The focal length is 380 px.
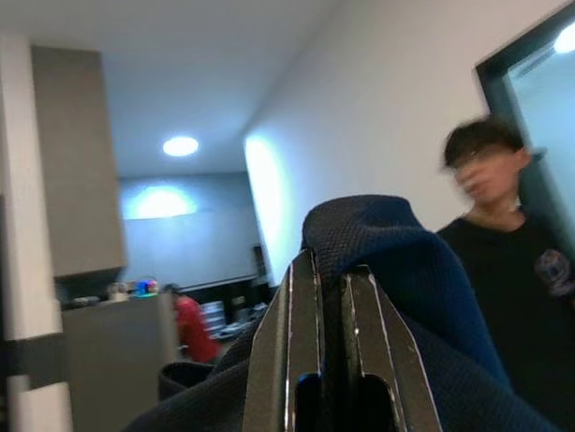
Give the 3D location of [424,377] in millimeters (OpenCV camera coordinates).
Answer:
(23, 27, 65)

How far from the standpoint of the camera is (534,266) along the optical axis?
95.3cm

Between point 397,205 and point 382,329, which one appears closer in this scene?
point 382,329

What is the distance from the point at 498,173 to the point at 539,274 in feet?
0.90

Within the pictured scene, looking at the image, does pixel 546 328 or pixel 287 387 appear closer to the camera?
pixel 287 387

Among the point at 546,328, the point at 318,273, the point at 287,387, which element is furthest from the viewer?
the point at 546,328

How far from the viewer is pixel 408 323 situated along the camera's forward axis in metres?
0.09

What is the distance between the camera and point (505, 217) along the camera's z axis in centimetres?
97.8

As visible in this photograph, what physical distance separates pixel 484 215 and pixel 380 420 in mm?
1054

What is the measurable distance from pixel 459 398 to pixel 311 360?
34mm

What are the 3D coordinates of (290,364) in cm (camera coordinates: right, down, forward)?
(0.1, 2.6, 6.7)

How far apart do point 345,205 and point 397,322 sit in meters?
0.04

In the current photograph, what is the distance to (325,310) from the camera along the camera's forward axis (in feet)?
0.28

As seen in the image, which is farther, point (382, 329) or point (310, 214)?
point (310, 214)

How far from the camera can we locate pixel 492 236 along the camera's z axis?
39.30 inches

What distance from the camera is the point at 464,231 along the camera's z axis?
1.04 m

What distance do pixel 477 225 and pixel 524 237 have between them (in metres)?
0.12

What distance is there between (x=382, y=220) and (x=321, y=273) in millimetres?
31

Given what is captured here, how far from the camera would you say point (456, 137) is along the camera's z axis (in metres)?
1.00

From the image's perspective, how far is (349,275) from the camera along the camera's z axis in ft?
0.28

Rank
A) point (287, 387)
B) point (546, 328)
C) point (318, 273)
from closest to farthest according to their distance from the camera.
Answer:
point (287, 387), point (318, 273), point (546, 328)

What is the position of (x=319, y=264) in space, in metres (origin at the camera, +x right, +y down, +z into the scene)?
(0.008, 0.012, 0.092)

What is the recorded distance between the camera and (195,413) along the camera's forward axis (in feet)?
0.31
